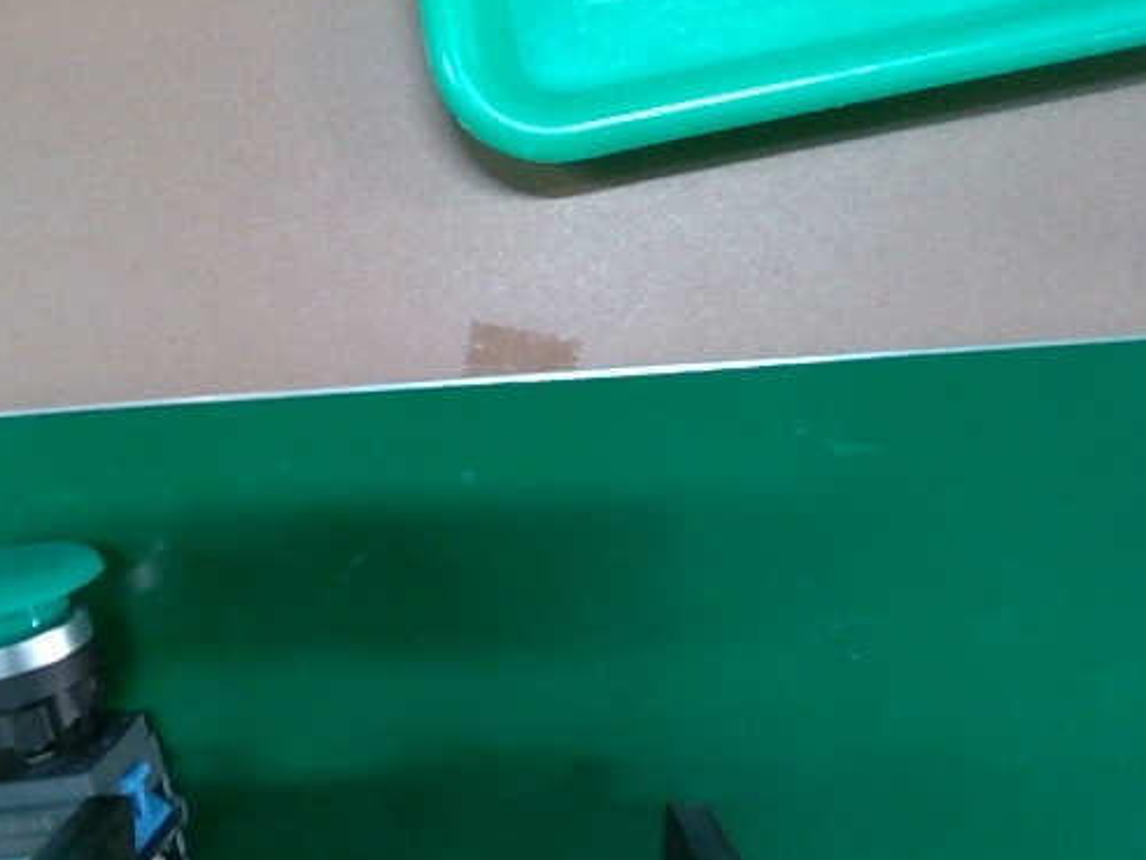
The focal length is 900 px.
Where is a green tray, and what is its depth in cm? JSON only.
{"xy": [578, 45], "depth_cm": 22.9}
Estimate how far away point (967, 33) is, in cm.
20.9
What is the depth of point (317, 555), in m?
0.178
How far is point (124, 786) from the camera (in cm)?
17.2
